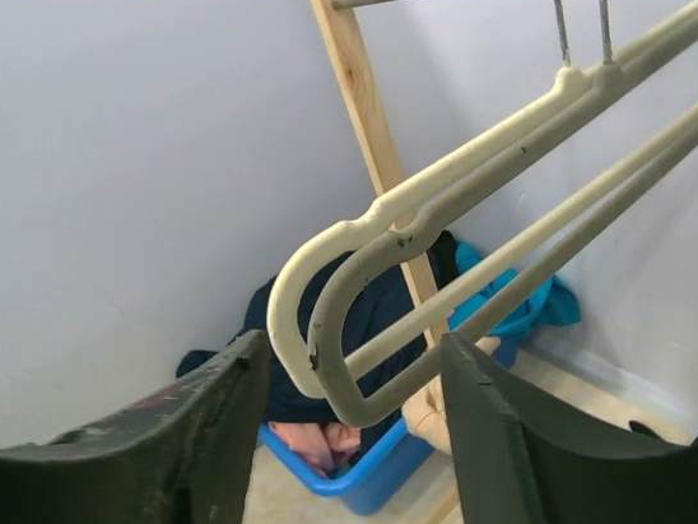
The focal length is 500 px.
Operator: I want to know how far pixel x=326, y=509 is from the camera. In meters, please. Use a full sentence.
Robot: Pixel x=326, y=509 has a depth from the camera of 0.659 meters.
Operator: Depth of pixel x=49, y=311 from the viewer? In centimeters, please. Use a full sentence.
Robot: Seen from the camera, pixel x=49, y=311 lies at a depth of 62.7 centimeters.
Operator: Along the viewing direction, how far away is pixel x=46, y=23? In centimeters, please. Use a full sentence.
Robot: From where the picture was taken, pixel x=46, y=23 is about 55.1 centimeters away.
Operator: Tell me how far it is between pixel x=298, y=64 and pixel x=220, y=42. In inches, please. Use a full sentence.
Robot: The estimated distance from pixel x=220, y=42 to pixel x=298, y=64 is 4.5 inches.
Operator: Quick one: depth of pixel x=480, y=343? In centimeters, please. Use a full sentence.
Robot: Pixel x=480, y=343 appears at a camera distance of 60.4 centimeters.
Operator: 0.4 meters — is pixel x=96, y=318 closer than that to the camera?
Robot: no
